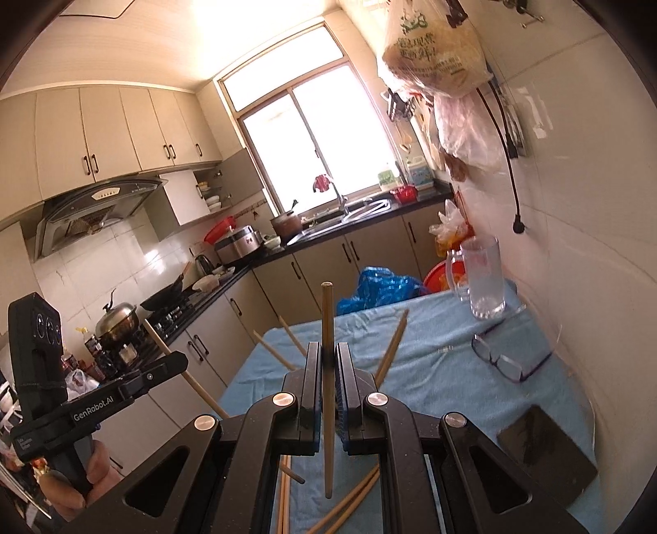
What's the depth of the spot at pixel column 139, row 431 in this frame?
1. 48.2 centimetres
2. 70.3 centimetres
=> 2
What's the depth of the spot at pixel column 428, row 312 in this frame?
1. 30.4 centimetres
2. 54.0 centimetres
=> 2
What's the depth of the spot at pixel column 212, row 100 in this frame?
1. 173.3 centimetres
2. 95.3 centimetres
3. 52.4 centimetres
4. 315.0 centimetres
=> 1
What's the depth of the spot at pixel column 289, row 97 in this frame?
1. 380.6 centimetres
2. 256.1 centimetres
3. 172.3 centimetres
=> 3
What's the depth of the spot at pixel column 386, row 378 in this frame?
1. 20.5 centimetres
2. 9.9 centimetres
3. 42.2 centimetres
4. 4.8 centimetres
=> 3
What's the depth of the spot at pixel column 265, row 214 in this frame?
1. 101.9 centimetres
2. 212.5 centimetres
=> 2
